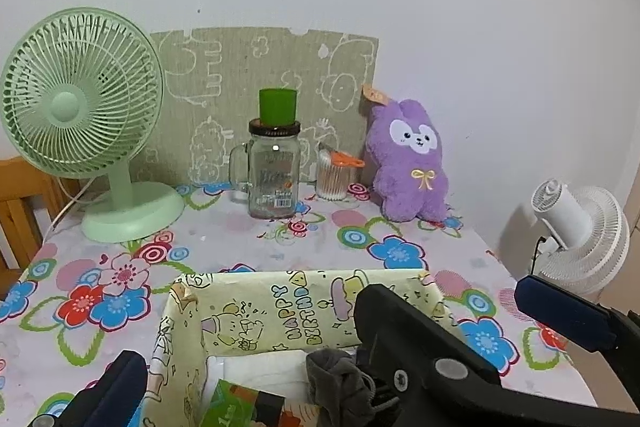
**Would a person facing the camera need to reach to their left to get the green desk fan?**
No.

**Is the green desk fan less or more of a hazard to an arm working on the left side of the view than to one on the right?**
More.

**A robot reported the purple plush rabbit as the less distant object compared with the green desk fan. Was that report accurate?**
No.

